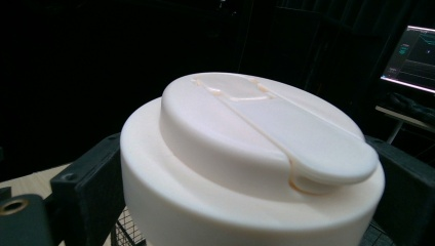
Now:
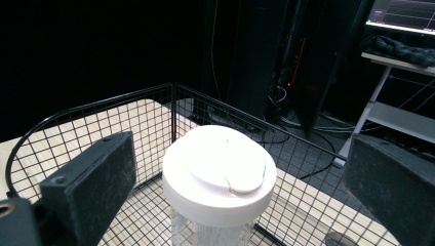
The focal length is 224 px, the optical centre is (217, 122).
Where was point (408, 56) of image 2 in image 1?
[421, 115]
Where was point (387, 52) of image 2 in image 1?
[400, 109]
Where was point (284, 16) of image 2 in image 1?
[305, 65]
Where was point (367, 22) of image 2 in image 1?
[382, 77]
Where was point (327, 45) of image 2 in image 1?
[343, 94]
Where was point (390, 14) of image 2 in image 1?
[403, 73]
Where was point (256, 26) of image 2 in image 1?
[278, 70]
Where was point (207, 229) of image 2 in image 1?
out of view
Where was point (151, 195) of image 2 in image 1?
hidden
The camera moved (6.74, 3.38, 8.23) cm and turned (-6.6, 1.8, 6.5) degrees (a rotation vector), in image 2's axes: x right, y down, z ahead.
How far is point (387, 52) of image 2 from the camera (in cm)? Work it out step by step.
In image 1: (400, 109)
Lens distortion: small
With the camera's turn undone = (400, 109) rotated by (6.6, -1.8, -6.5) degrees = (388, 63)
Disparity in y = 63 − 52 = 11 px
Pixels from centre = 63 − 122 = -59 px
Depth = (focal length × move down − pixels from centre × move ahead) / disparity = (224 × 3.38 − (-59) × 8.23) / 11 = (757.12 − (-485.57)) / 11 = 1242.69 / 11 = 113.0 cm
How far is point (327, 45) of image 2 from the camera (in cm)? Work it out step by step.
In image 1: (343, 94)
Lens distortion: small
With the camera's turn undone = (343, 94) rotated by (6.6, -1.8, -6.5) degrees = (331, 54)
Disparity in y = 54 − 45 = 9 px, too small to triangulate
Estimated depth ≈ 138.7 cm
